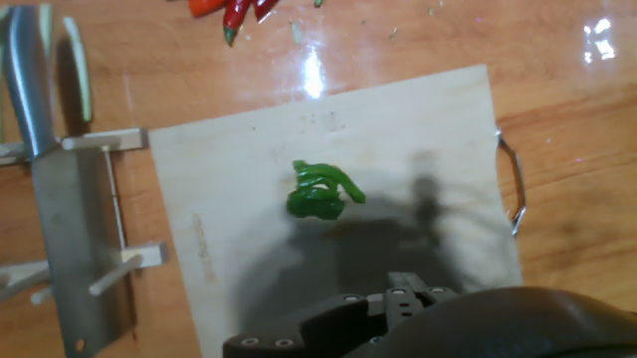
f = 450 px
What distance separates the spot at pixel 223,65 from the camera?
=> I'd estimate 443 mm.
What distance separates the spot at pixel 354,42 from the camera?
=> I'd estimate 446 mm.
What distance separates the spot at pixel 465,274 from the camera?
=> I'd estimate 459 mm.
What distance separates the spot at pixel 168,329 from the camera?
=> I'd estimate 462 mm.
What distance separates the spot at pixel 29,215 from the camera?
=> I'd estimate 446 mm.
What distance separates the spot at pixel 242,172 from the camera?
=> I'd estimate 436 mm.
